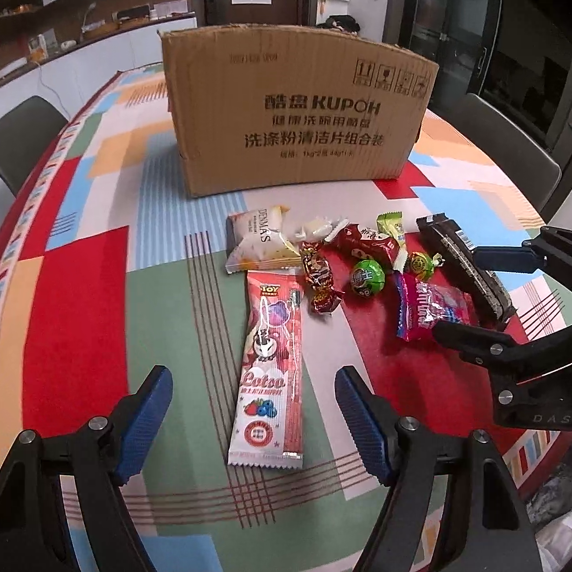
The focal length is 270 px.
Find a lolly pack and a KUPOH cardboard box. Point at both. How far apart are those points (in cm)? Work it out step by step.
Lolly pack: pixel (268, 412), depth ≈ 13.7 cm
KUPOH cardboard box: pixel (268, 106), depth ≈ 16.5 cm
Difference in the image plane ≈ 20.5 cm
Depth difference = 16.5 − 13.7 = 2.8 cm
Distance = √(difference in the image plane² + depth difference²) = √(20.5² + 2.8²) = 20.7 cm
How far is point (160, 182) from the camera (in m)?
0.25
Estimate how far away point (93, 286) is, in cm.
19.0
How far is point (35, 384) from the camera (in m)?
0.15
